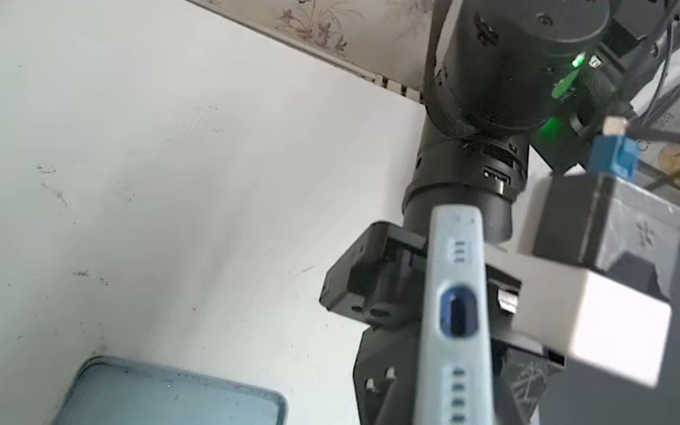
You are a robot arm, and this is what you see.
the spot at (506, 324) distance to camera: 19.9 centimetres.
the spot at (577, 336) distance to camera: 13.1 centimetres.
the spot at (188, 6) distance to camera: 69.8 centimetres.
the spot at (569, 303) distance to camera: 13.5 centimetres.
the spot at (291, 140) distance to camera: 63.0 centimetres.
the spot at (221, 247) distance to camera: 53.6 centimetres.
